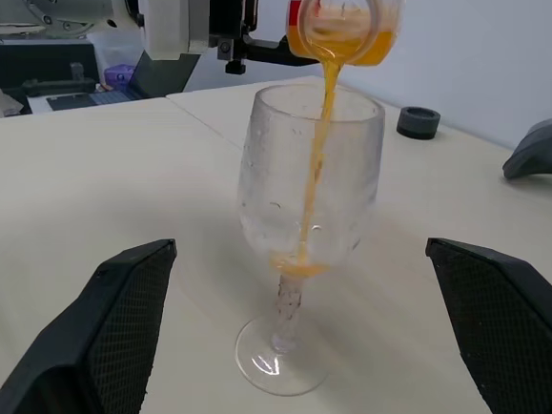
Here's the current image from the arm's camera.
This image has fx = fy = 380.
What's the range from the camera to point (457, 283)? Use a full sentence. Point (457, 283) appears at a camera distance of 9.1cm.
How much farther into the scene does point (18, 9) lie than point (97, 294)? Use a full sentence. Behind point (97, 294), at a greater camera distance, sits point (18, 9), by 15.8cm.
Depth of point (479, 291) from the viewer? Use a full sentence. Point (479, 291) sits 8.1cm from the camera.
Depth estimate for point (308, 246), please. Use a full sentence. Point (308, 246) has a depth from the camera of 19.0cm.
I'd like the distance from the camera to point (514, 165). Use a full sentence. Point (514, 165) sits 48.9cm from the camera.
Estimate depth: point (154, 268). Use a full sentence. Point (154, 268) sits 8.6cm from the camera.
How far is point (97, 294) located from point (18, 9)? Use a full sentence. The segment joining point (97, 294) and point (18, 9) has a length of 24.4cm.
